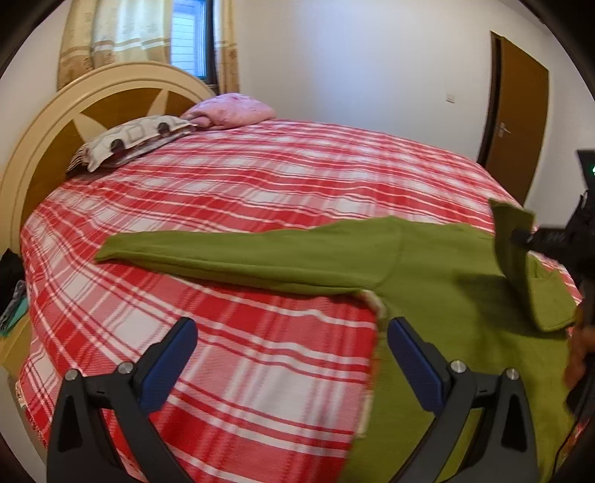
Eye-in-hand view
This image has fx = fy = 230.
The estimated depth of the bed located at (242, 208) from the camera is 36.2cm.
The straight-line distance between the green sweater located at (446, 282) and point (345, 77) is 217.1cm.
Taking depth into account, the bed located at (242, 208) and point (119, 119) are 114.4cm apart.
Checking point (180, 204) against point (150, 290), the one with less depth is point (150, 290).
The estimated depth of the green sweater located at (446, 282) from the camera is 20.0cm.
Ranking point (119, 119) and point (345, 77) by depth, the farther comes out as point (345, 77).
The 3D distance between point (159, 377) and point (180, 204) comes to 37.6cm.
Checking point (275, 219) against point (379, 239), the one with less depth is point (379, 239).
